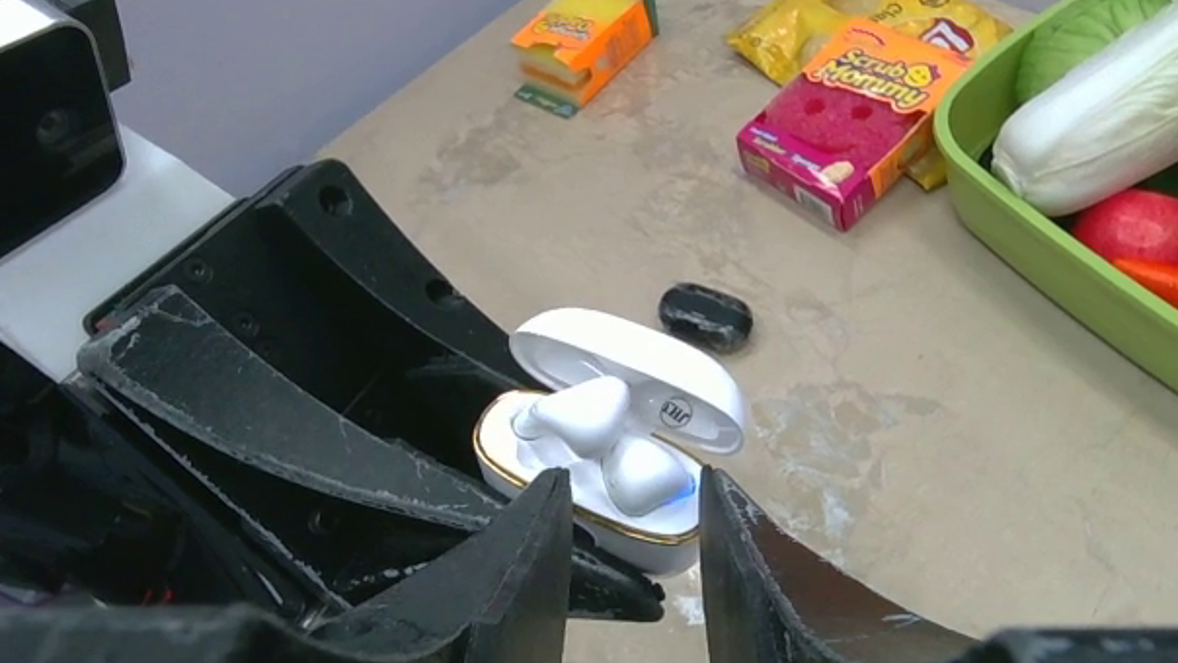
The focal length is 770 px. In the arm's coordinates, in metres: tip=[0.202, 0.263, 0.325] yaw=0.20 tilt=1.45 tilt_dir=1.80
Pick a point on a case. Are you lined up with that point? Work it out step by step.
Case: pixel (588, 490)
Spot straight below the gripper: (632, 484)
Error right in the picture ≈ -0.009 m
Error up in the picture ≈ 0.000 m
Picture right, in the arm's axes = (cos(yaw), sin(yaw)) = (cos(0.20), sin(0.20)) = (0.980, 0.199)
Picture up, in the arm's axes = (-sin(yaw), cos(yaw)) = (-0.199, 0.980)
Move = error right × picture right + error up × picture up = -0.009 × (0.980, 0.199) + 0.000 × (-0.199, 0.980) = (-0.009, -0.002) m
Target = tip + move = (0.202, 0.263) + (-0.009, -0.002) = (0.193, 0.261) m
Distance to move = √((-0.009)² + (-0.002)²) = 0.009 m
Lined up (within 0.02 m)? 0.009 < 0.02, so yes
